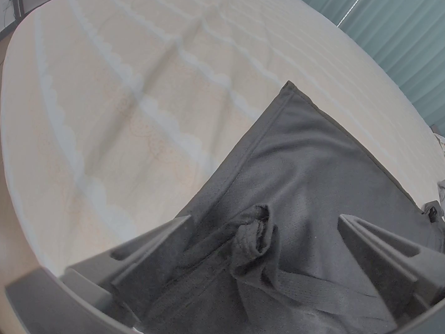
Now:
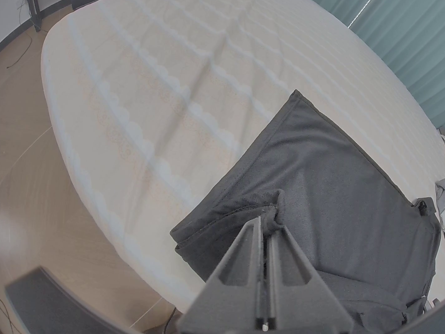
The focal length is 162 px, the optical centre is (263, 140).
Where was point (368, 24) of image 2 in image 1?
[358, 23]
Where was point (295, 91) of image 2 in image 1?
[288, 83]
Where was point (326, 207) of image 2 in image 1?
[337, 236]
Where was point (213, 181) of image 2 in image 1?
[168, 214]
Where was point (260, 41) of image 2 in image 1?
[243, 28]
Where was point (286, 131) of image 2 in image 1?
[278, 134]
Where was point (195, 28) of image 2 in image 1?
[166, 13]
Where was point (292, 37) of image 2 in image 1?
[281, 28]
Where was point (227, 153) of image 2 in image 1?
[191, 170]
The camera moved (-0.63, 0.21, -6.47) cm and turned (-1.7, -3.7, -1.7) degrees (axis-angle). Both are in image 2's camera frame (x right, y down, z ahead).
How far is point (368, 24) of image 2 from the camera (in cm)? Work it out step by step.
Same point in image 1: (358, 23)
Lens distortion: too large to triangulate
Estimated depth ≈ 104.9 cm
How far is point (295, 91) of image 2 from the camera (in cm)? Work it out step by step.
Same point in image 1: (288, 83)
Lens distortion: small
Without the rotation = (288, 83) rotated by (1.7, 3.7, 1.7) degrees = (301, 78)
Shift in y = 78 − 91 = -13 px
Pixels from centre = 78 − 140 = -62 px
Depth = (focal length × move down − pixels from centre × move ahead) / shift = (162 × 0.21 − (-62) × (-6.47)) / (-13) = (34.02 − 401.14) / (-13) = -367.12 / (-13) = 28.2 cm
